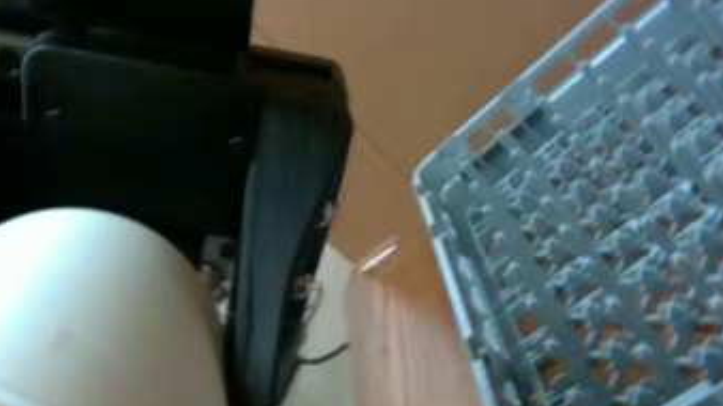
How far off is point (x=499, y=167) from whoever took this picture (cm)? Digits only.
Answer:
84.5
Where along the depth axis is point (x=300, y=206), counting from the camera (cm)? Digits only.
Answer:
13.4
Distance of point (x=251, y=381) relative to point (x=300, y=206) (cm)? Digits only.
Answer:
3.7
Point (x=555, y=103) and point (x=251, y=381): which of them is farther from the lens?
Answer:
point (x=555, y=103)
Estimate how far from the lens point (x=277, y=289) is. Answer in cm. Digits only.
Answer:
12.3
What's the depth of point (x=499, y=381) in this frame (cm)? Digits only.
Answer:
55.0
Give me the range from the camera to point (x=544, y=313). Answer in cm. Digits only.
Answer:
65.5
